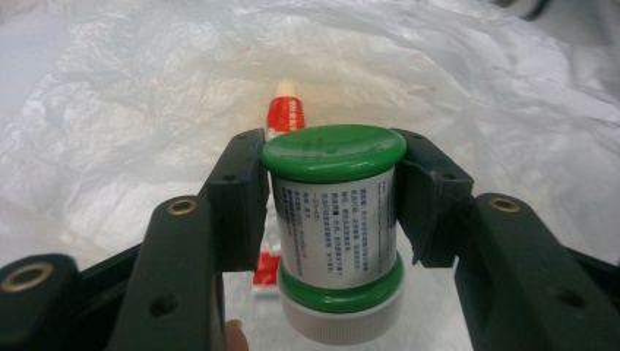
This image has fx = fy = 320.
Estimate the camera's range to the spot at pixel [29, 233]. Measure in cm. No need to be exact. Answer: It's about 16 centimetres away.
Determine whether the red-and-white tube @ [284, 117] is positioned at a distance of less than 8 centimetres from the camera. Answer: No
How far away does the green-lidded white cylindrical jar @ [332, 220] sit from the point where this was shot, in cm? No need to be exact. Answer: Depth: 8 centimetres.
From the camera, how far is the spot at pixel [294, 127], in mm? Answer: Maybe 193 millimetres.
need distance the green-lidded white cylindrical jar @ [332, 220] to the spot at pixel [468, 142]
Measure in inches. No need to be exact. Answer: Estimated: 7 inches.
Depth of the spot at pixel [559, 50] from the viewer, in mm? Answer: Estimated at 260 millimetres.
